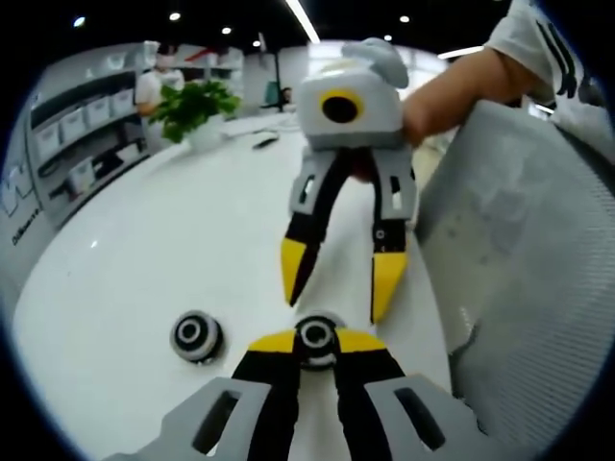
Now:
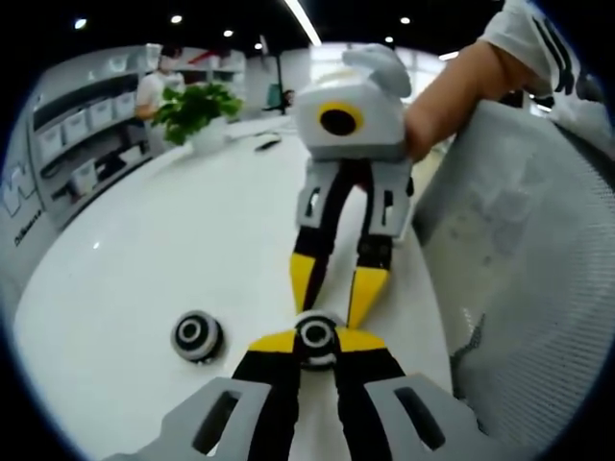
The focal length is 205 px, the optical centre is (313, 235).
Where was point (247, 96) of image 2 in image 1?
[245, 94]
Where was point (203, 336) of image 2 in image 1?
[202, 336]
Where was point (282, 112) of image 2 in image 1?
[280, 110]
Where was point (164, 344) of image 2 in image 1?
[164, 344]
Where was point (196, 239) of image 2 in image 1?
[194, 238]
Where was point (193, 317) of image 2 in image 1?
[192, 317]
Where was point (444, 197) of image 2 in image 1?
[443, 196]
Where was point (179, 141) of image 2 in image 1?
[176, 139]
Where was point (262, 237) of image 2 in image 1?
[261, 236]
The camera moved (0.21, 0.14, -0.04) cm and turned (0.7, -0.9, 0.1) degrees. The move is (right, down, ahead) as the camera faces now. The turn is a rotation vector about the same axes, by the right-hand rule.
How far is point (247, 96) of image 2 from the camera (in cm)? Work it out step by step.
Same point in image 1: (245, 94)
Lens distortion: too large to triangulate
Estimated depth ≈ 361.8 cm
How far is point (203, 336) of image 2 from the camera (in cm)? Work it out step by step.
Same point in image 1: (202, 336)
Lens distortion: too large to triangulate
Estimated depth ≈ 11.7 cm
